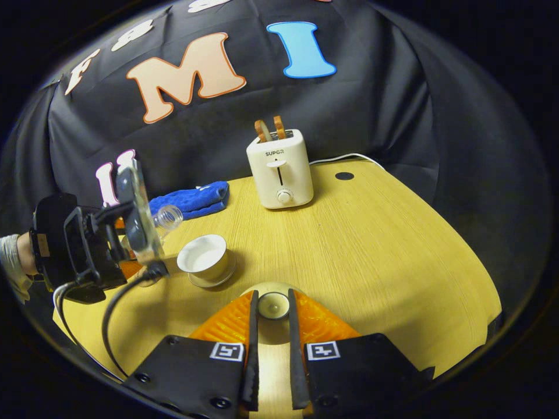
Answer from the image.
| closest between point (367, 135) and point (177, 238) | point (177, 238) |
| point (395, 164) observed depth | 57.6 centimetres |
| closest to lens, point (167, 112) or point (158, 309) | point (158, 309) |
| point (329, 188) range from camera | 46.6 centimetres |
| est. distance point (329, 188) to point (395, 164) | 34.3 centimetres |
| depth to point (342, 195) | 42.2 centimetres |
